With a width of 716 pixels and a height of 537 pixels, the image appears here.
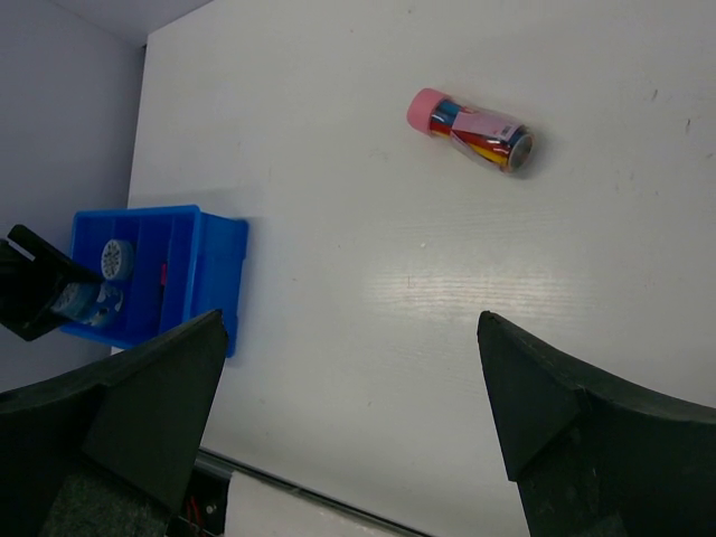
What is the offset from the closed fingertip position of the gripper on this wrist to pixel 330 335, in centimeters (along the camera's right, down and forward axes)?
(-3.7, 6.1, 35.8)

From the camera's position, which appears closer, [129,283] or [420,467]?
[420,467]

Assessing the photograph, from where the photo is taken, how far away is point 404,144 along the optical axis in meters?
0.48

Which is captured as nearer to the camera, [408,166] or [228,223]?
[408,166]

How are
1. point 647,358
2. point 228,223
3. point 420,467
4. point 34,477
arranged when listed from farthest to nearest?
point 228,223 > point 420,467 > point 647,358 > point 34,477

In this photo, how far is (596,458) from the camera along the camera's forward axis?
7.1 cm

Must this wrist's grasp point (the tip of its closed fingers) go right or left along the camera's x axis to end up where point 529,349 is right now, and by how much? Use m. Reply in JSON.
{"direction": "right", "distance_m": 0.045}

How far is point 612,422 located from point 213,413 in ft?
2.05

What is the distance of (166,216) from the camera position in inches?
23.44

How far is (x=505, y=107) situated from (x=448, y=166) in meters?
0.08

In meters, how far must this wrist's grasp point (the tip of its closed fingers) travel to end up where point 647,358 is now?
0.29

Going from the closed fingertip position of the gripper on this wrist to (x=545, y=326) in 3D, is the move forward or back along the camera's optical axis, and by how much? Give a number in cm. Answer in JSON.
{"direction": "forward", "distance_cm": 23.0}

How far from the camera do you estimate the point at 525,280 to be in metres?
0.39

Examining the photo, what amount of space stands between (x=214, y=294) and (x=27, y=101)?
1.651 ft

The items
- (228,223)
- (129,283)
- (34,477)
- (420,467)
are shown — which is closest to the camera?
(34,477)

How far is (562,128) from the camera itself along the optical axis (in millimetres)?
389

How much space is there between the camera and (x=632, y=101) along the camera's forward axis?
360 millimetres

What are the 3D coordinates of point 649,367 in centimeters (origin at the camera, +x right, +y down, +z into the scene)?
(21.6, 7.8, 33.3)

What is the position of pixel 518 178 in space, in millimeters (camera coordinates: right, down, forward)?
(140, -81, 406)

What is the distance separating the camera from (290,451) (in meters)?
0.52

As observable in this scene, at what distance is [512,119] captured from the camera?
382 millimetres

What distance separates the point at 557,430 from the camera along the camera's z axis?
86 millimetres

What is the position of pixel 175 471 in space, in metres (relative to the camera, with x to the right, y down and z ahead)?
(-0.049, 0.053, 0.111)

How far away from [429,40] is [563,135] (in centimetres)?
19.1

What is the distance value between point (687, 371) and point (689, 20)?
274 millimetres

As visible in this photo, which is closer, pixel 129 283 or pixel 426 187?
pixel 426 187

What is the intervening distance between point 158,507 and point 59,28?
3.103ft
